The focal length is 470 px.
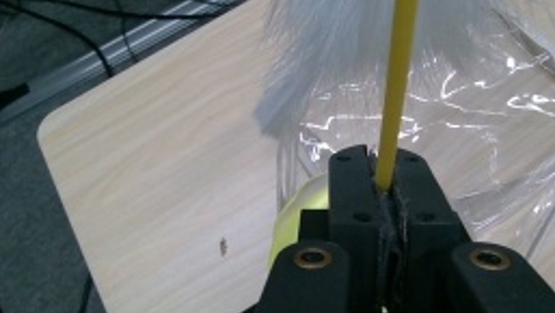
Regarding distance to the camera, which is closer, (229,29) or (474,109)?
(474,109)

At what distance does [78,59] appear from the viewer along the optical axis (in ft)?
4.556

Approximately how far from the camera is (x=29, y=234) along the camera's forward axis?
1.206 m

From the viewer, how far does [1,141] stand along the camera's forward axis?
1330 mm

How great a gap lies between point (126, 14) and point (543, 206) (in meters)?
1.319

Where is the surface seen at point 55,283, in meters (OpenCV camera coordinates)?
(-0.509, 0.295, 1.143)

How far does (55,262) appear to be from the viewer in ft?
3.816

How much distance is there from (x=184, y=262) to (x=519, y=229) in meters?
0.286

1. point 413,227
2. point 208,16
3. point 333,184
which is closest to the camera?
point 413,227

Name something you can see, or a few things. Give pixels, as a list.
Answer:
- yellow wand (407, 33)

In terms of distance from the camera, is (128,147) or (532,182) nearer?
(532,182)

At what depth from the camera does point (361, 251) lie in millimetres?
85

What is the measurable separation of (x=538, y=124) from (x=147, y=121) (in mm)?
368

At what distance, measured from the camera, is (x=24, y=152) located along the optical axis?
1302 mm

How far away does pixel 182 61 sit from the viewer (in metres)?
0.498

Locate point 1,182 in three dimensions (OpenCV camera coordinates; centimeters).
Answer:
(-69.9, 6.7, 128.1)

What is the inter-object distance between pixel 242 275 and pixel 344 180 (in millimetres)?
312

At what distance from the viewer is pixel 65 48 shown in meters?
1.412
